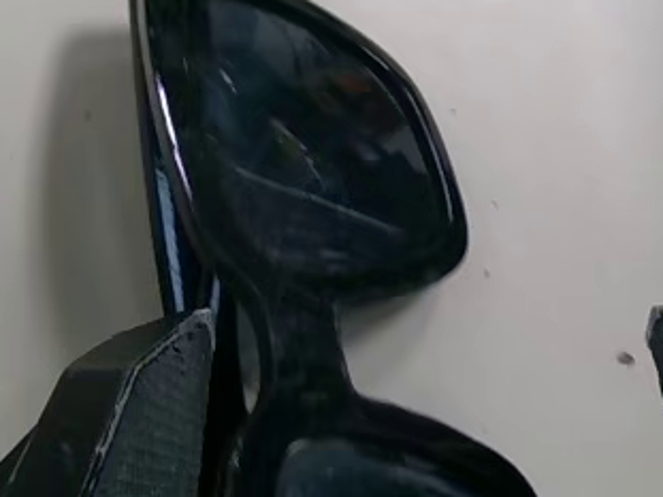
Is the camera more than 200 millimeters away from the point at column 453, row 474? no
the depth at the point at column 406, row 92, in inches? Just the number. 5.5
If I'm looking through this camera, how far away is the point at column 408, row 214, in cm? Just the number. 12.8
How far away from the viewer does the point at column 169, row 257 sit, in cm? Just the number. 11.4
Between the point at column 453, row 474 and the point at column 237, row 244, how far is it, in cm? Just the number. 4.1
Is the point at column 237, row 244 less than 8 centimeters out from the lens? no
